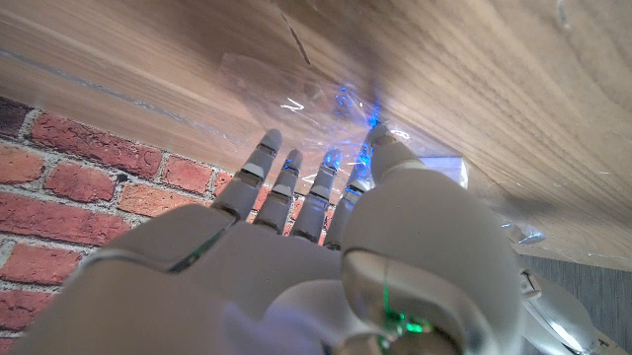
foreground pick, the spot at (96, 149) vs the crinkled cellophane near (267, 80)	crinkled cellophane near (267, 80)
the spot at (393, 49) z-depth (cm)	10
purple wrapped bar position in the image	Not visible.
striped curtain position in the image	Can't see any striped curtain.
